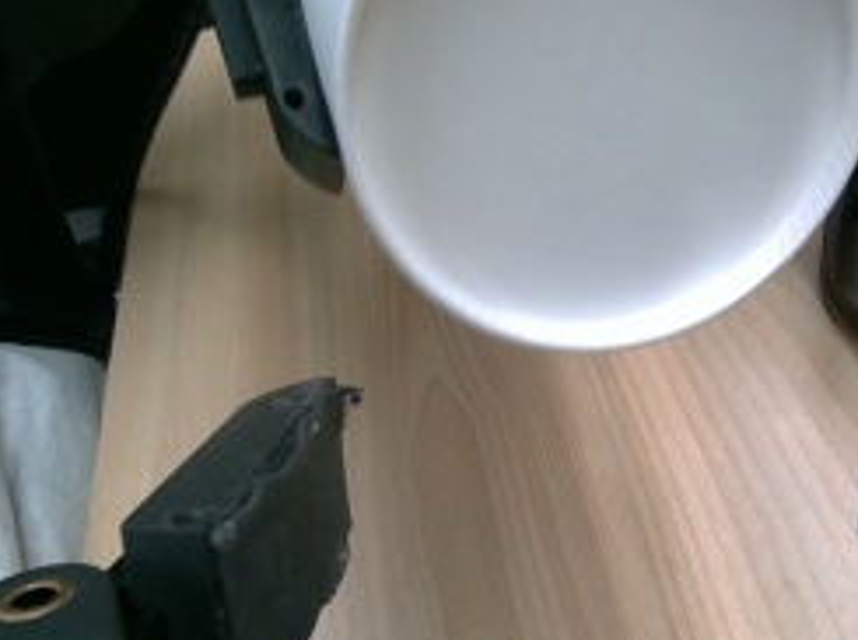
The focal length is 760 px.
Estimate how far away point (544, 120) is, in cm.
7.4
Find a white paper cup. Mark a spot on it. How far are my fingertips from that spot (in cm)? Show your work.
Where the fingertips would meet: pixel (605, 428), depth ≈ 11.2 cm
White paper cup: pixel (604, 117), depth ≈ 7.6 cm
Forward = object depth - fingertip depth = 7.6 - 11.2 = -3.6 cm
Right of the fingertips ≈ -0.3 cm
Down from the fingertips ≈ -3.3 cm
Distance = √(forward² + right² + down²) = √((-3.6)² + (-0.3)² + (-3.3)²) = 4.9 cm
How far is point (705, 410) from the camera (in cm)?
23.2
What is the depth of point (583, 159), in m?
0.077
